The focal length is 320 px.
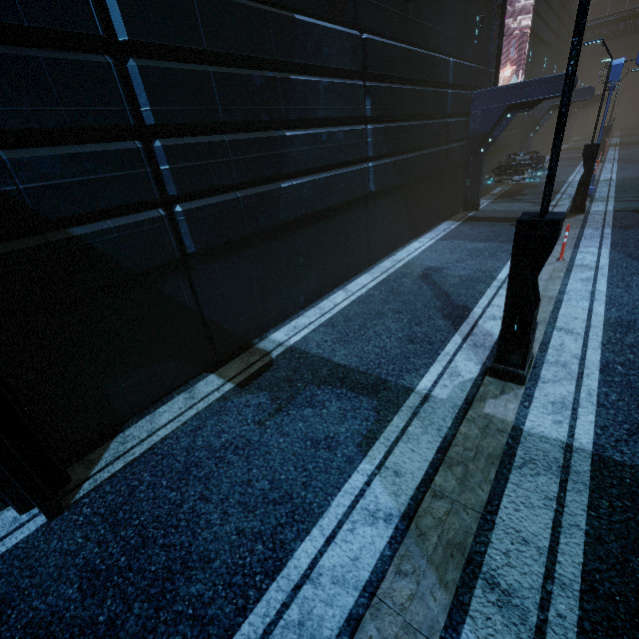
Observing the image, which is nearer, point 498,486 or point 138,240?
point 498,486

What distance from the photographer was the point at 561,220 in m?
3.82

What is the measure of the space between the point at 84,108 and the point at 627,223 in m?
15.4

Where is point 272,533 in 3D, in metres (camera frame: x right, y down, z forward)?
(-0.52, 2.33, 3.48)

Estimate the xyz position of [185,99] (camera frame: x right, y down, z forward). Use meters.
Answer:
(-2.02, -3.32, 4.82)

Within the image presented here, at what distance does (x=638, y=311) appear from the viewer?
6.32 meters

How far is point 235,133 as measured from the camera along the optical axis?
19.0 feet

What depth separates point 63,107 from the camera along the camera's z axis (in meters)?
3.79

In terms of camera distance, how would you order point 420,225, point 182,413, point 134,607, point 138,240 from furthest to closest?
1. point 420,225
2. point 182,413
3. point 138,240
4. point 134,607

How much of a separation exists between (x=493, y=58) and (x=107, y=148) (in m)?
19.2

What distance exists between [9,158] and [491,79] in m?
19.3

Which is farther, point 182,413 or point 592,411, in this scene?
point 182,413

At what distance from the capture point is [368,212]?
977 cm

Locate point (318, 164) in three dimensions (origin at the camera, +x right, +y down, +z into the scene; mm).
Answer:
(-34, -3555, 7316)

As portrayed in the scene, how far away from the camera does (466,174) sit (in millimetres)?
15039

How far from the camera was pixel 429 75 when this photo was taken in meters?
10.5

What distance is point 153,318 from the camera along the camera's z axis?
17.5ft

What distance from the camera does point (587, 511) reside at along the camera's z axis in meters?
3.27

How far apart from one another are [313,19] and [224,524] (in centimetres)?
891

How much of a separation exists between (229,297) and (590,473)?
238 inches

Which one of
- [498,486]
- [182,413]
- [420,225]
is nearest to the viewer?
[498,486]

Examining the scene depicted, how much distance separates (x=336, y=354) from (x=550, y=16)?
102ft

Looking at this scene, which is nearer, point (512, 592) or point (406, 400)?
point (512, 592)
